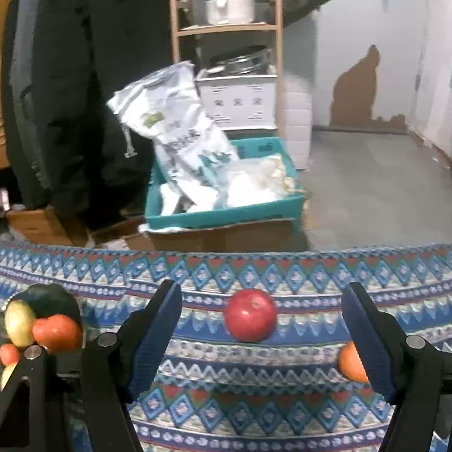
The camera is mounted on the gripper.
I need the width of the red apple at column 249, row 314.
About 6.6 centimeters.

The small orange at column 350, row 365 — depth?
Approximately 28.5 centimeters.

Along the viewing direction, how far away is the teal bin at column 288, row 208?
Looks like 59.4 centimeters.

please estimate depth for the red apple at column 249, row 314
I'd say 31.9 centimeters.

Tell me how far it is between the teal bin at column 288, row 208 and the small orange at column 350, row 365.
Straight line: 37.0 centimeters.

